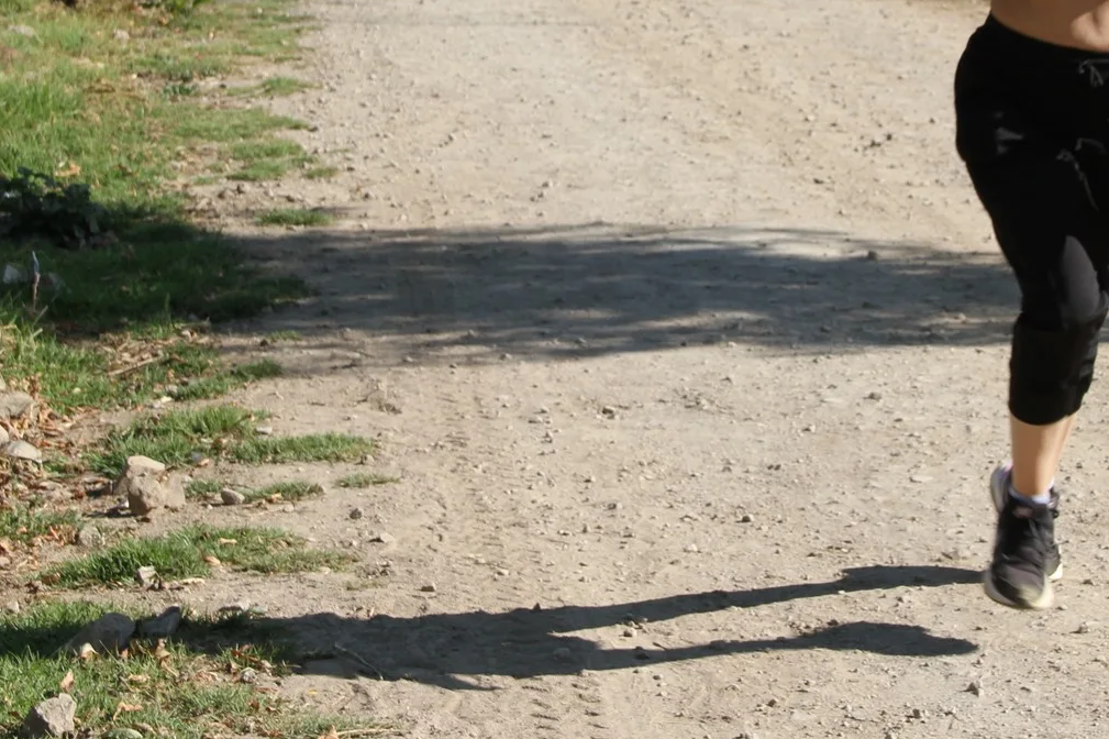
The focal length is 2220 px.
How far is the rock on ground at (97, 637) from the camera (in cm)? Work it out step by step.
Edges: (66, 643), (133, 636)
Physical span ≈ 14.6 cm
Span in the image = √((133 - 66)² + (643 - 636)²) = 67 px
Distance = focal length × physical span / span in the image = 2220 × 14.6 / 67 = 483.8 cm
